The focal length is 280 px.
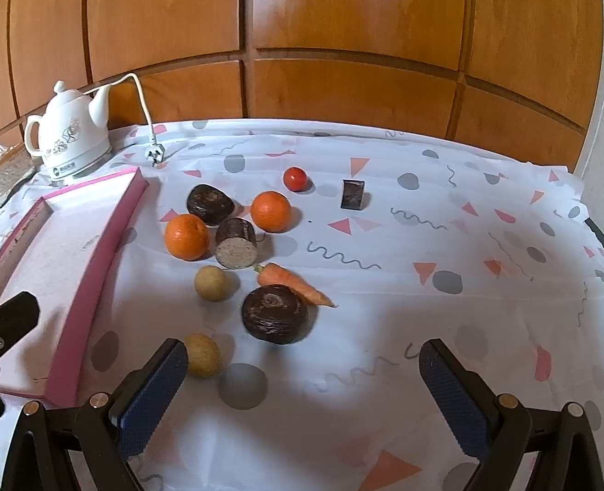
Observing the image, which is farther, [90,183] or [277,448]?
[90,183]

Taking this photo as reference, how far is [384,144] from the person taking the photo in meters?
0.441

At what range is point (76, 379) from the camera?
0.418 ft

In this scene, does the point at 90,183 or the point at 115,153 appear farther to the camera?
the point at 115,153

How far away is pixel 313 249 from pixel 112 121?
0.572m

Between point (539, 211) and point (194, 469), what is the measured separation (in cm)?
53.6

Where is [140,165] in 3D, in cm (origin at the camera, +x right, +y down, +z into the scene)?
(-26.6, -13.5, 40.1)

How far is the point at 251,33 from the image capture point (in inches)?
15.35

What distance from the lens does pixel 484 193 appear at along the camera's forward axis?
0.343 m

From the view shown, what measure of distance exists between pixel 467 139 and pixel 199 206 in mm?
496

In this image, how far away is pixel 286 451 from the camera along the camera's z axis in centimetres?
12.2

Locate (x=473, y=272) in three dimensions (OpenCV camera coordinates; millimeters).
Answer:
(166, 25, 238)

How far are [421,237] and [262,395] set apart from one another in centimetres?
22.0

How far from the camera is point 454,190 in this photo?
347mm

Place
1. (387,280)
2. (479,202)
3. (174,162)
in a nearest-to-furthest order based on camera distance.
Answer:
(387,280) < (479,202) < (174,162)

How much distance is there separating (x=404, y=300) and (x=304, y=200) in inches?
6.64

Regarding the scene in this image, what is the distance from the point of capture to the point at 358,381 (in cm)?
15.8

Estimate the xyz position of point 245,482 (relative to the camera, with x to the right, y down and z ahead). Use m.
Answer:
(-0.030, 0.122, 0.106)

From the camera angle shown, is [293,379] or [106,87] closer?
[293,379]

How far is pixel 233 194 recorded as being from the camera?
1.071 feet

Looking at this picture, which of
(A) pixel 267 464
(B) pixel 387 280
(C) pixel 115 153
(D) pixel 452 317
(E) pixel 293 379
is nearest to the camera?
(A) pixel 267 464

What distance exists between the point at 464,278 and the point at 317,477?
0.687 feet

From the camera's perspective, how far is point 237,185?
343 millimetres
